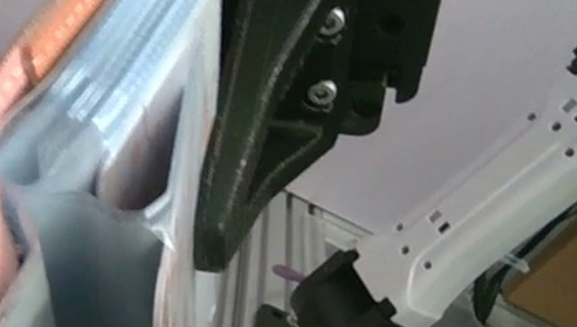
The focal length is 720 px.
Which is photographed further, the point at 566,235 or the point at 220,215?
the point at 566,235

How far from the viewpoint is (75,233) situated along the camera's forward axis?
75 millimetres

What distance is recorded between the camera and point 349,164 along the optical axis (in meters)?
0.851

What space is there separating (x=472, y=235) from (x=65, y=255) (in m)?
0.437

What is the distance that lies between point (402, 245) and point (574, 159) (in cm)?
11.8

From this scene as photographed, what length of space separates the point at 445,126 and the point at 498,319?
250mm

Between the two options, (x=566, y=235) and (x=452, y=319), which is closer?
(x=452, y=319)

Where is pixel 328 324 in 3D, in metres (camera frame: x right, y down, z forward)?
(0.025, 0.114, 0.522)

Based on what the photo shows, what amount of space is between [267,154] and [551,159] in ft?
1.117

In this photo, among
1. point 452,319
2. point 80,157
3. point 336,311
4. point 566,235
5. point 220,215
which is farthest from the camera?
point 566,235

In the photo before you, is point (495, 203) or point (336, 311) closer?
point (495, 203)

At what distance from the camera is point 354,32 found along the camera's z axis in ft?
0.642

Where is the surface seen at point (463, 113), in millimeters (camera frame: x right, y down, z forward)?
(182, -54, 821)

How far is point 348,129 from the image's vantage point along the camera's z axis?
202mm

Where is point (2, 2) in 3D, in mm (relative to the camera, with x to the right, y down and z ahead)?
(-309, -175, 733)

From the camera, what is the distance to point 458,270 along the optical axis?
49.6 cm

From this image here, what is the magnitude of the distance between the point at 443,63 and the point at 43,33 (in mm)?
735

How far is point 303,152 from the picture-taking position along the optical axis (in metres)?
0.179

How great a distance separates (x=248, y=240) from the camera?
75.6 cm

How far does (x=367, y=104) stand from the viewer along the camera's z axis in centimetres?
20.5

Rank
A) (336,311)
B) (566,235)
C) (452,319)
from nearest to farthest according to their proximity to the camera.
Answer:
(336,311) < (452,319) < (566,235)

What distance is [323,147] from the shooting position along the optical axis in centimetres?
19.0
